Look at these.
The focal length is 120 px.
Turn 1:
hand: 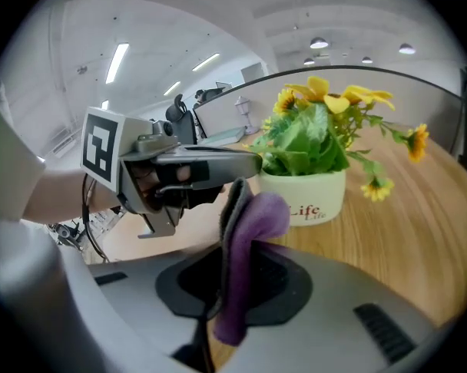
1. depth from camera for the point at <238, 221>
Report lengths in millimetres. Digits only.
91
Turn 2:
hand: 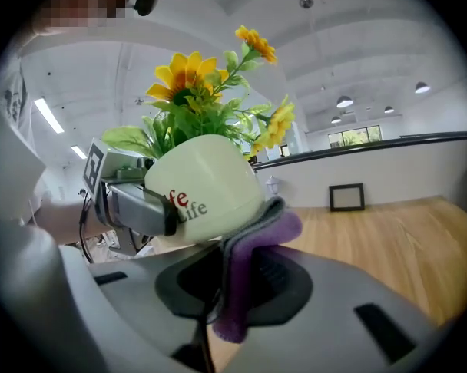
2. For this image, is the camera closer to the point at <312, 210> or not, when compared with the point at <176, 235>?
no
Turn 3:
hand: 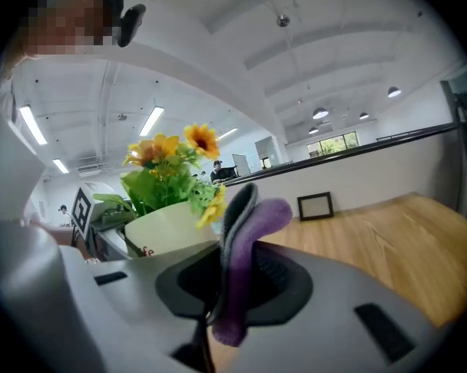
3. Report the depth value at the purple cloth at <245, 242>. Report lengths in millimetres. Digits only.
83
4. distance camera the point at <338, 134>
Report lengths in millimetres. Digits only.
4138
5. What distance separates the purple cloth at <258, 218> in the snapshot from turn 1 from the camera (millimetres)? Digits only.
92
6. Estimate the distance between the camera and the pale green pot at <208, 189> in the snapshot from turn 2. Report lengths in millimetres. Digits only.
73
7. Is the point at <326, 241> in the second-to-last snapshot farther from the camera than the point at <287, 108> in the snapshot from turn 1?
yes
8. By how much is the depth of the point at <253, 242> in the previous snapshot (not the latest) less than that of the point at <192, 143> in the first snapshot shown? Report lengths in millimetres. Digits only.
669
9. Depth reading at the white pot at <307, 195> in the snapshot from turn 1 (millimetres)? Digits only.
111
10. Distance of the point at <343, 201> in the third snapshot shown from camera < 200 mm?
no
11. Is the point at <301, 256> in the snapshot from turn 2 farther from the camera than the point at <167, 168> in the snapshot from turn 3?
no
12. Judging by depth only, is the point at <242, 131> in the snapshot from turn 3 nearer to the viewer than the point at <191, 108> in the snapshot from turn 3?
no
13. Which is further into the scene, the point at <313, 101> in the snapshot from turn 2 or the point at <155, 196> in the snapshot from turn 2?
point at <313, 101> in the snapshot from turn 2
